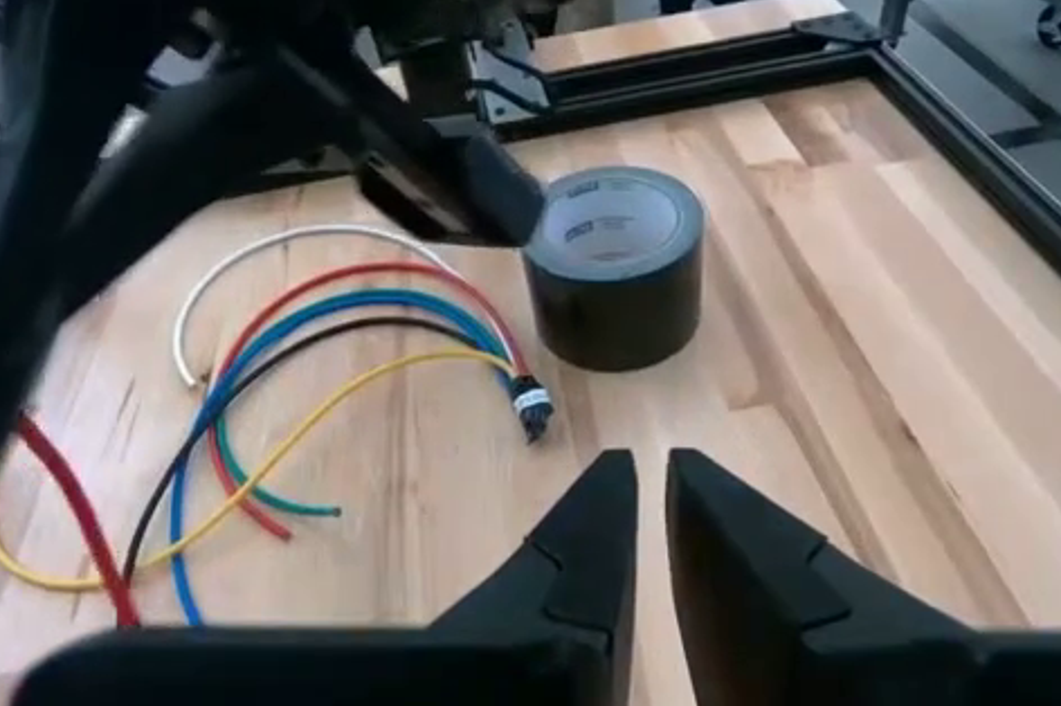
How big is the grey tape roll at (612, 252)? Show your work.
Physical size ~ 12.5 cm
Edge pixels: (613, 167), (613, 369)
Size in the image = 369 - 167 = 202 px
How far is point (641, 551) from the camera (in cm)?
35.4
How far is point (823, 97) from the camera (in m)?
0.613
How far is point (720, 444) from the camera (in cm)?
39.1
